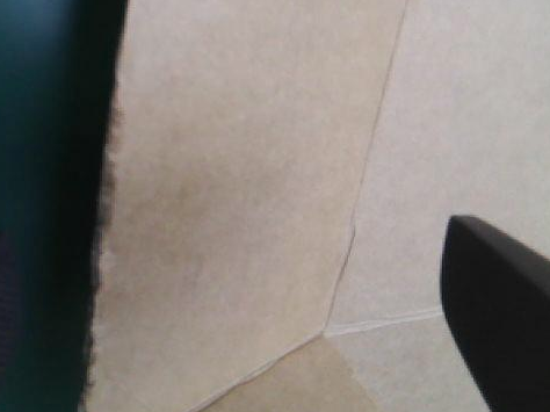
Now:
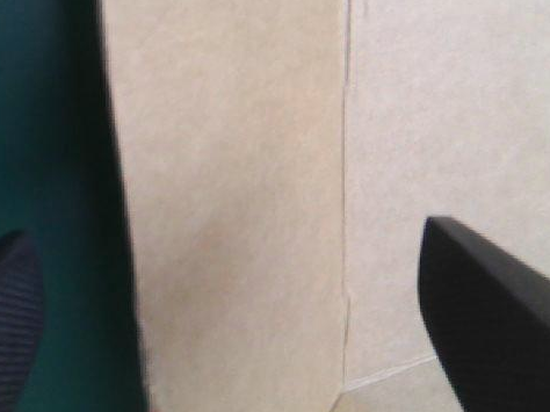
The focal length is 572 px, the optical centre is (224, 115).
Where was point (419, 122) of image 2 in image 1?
[464, 54]
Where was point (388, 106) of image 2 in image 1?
[441, 26]
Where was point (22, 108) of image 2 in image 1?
out of view
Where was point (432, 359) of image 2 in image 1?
[414, 320]
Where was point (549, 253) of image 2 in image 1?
[539, 232]
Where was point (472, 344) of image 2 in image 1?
on the gripper
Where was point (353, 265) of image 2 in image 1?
[367, 194]
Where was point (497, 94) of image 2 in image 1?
[537, 47]
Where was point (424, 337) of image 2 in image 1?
[411, 293]
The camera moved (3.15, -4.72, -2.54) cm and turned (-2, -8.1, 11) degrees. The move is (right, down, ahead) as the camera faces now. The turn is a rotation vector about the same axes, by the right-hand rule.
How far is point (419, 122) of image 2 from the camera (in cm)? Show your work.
In image 1: (464, 54)
Lens distortion: small
Without the rotation = (464, 54) rotated by (2, 8.1, -11) degrees = (547, -28)
Shift in y = -28 − 122 = -150 px
Pixels from centre = -28 − 115 = -143 px
Depth = (focal length × move down − pixels from centre × move ahead) ÷ shift = (572 × (-4.72) − (-143) × (-2.54)) ÷ (-150) = (-2699.84 − 363.22) ÷ (-150) = -3063.06 ÷ (-150) = 20.4 cm
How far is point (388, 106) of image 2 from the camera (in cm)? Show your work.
In image 1: (441, 26)
Lens distortion: small
Without the rotation = (441, 26) rotated by (2, 8.1, -11) degrees = (516, -52)
Shift in y = -52 − 106 = -158 px
Pixels from centre = -52 − 115 = -167 px
Depth = (focal length × move down − pixels from centre × move ahead) ÷ shift = (572 × (-4.72) − (-167) × (-2.54)) ÷ (-158) = (-2699.84 − 424.18) ÷ (-158) = -3124.02 ÷ (-158) = 19.8 cm
